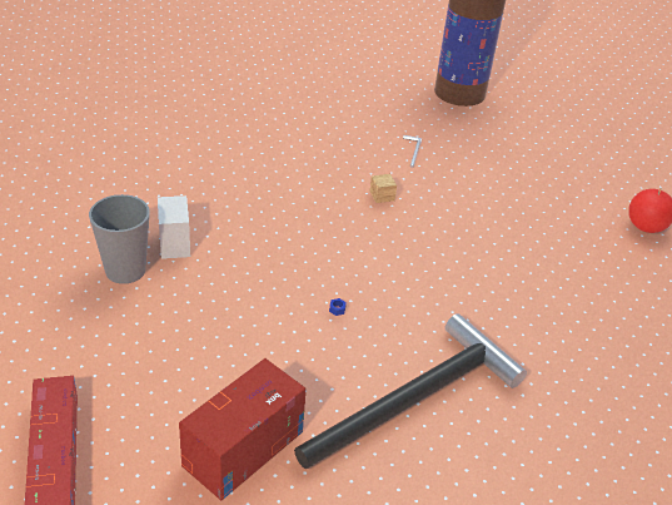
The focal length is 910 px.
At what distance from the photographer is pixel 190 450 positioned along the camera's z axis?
2.972ft

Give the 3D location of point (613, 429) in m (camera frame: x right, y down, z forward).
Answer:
(0.311, 0.198, 1.022)

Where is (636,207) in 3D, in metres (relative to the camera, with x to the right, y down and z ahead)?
(0.417, -0.063, 1.272)

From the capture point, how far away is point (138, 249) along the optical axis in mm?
1108

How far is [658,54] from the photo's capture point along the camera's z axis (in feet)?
5.594

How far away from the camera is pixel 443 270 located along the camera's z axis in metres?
1.204

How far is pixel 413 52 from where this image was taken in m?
1.645

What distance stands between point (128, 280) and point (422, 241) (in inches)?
15.59

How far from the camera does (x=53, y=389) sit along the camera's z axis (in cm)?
96.1

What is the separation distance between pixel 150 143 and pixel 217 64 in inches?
10.15

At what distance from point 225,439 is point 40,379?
0.231 metres

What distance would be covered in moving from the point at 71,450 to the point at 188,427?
123mm

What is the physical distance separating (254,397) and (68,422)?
0.194m

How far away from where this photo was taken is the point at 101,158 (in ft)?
4.379

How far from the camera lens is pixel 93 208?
110.0 centimetres

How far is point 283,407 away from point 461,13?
0.768 m

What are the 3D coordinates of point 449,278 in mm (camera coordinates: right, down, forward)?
(149, 34, 1192)

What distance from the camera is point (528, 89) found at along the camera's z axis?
1574 mm
